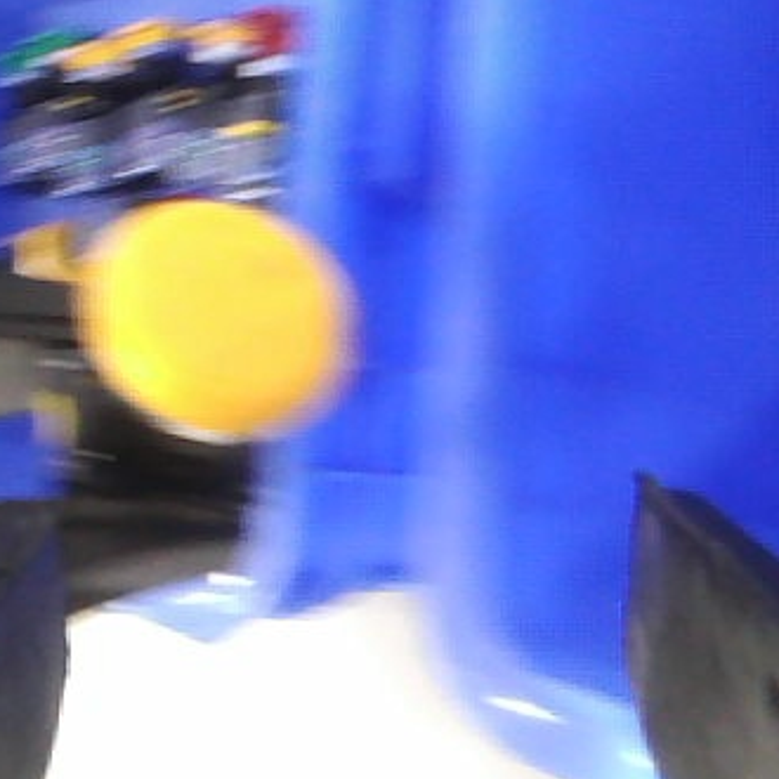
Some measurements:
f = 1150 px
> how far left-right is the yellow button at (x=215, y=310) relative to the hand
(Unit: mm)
The lateral move that lines the hand up with the yellow button at (x=215, y=310) is 17 mm left.
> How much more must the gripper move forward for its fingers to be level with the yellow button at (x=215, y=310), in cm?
For the fingertips to be even with the yellow button at (x=215, y=310), the arm must advance 4.9 cm.
